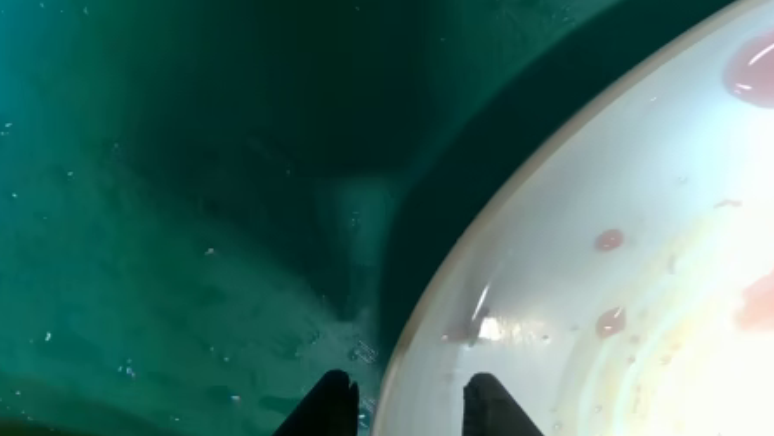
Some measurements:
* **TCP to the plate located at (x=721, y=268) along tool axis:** 13 mm
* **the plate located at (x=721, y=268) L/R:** right
